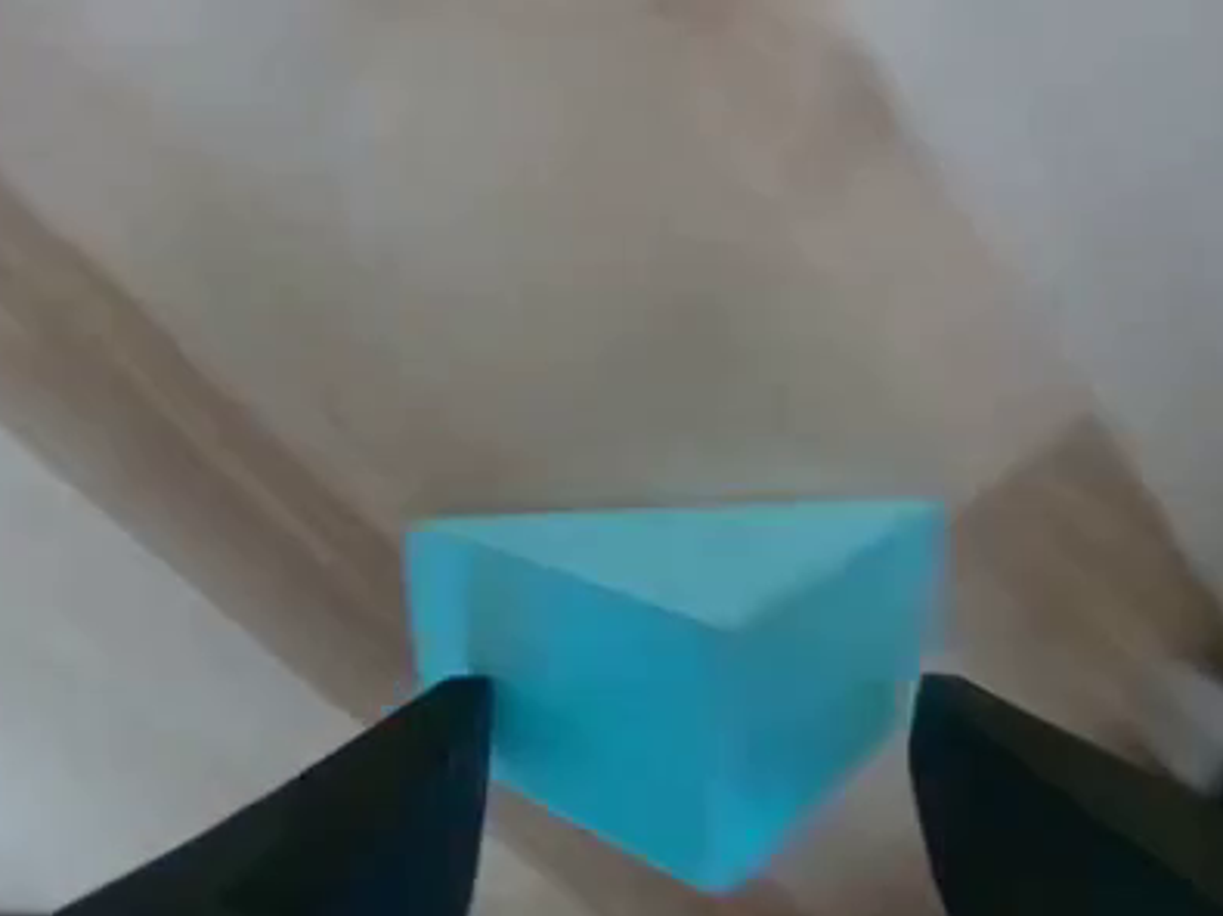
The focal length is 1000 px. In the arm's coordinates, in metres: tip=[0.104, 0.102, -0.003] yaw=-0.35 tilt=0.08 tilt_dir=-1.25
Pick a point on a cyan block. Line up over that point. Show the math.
Cyan block: pixel (698, 639)
Going straight down, the gripper lands at: (706, 720)
Offset right in the image ≈ -0.002 m
Offset up in the image ≈ 0.014 m
Image right, in the arm's axes = (cos(yaw), sin(yaw)) = (cos(-0.35), sin(-0.35)) = (0.939, -0.343)
Image up, in the arm's axes = (-sin(yaw), cos(yaw)) = (0.343, 0.939)
Move = offset right × image right + offset up × image up = -0.002 × (0.939, -0.343) + 0.014 × (0.343, 0.939) = (0.003, 0.014) m
Goal = tip + move = (0.104, 0.102) + (0.003, 0.014) = (0.107, 0.116) m
Length of the move = √(0.003² + 0.014²) = 0.014 m
Lined up to begin with (within 0.02 m)? 0.014 < 0.02, so yes
